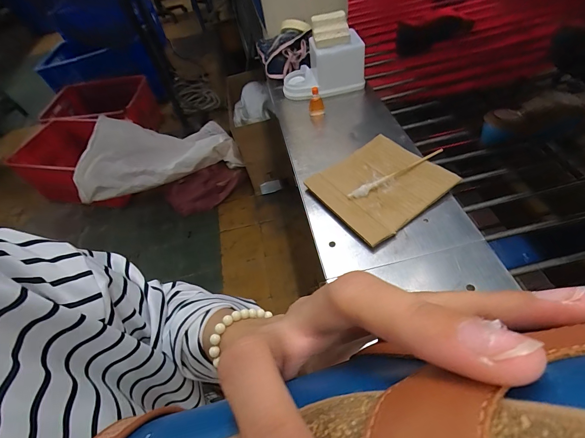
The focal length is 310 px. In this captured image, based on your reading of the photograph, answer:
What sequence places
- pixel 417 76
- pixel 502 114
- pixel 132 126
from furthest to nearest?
pixel 132 126 → pixel 417 76 → pixel 502 114

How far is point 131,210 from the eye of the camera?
1.70 m

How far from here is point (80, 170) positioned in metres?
1.45

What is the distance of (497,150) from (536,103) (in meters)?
0.11

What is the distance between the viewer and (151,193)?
1671 millimetres

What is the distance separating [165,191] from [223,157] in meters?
0.37

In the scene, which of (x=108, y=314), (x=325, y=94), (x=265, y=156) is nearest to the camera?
(x=108, y=314)

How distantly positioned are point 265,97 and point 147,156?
70.4 centimetres

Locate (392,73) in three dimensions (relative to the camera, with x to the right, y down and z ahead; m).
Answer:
(0.284, -0.415, 0.875)

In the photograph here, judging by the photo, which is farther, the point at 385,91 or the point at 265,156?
the point at 265,156

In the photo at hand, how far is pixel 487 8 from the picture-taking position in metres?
1.10

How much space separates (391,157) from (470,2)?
3.014ft

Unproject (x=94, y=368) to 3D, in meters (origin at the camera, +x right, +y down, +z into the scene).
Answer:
(-0.144, 0.110, 0.225)

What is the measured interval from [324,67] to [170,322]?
2.048ft

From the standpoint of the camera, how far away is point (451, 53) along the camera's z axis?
2.853 ft

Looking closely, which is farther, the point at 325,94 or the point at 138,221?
the point at 138,221

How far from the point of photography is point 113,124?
159.0 cm

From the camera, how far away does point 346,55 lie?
675 millimetres

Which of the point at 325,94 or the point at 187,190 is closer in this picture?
the point at 325,94

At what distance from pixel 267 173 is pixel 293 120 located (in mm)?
808

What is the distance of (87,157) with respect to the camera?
4.775 ft

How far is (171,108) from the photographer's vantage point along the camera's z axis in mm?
2190

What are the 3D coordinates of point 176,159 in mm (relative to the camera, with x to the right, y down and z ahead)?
(-609, -312, 1623)
